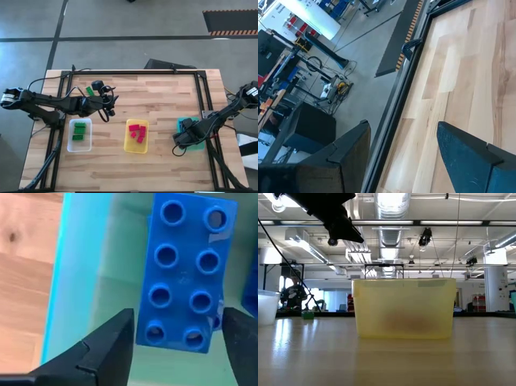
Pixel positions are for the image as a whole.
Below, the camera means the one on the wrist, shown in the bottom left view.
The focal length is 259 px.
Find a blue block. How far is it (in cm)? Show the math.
Position in the image: (181, 263)
Edges: (172, 348), (196, 195)
Size in pixels = √((196 - 172)² + (348 - 195)²) = 155 px
Real size ≈ 5.7 cm
Depth = focal length · real size / size in pixels = 259 · 5.7 / 155 = 9.5 cm
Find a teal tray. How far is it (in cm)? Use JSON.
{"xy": [87, 257], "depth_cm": 13.7}
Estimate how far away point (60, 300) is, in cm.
14.2
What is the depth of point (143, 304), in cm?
9.7
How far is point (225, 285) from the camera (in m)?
0.146
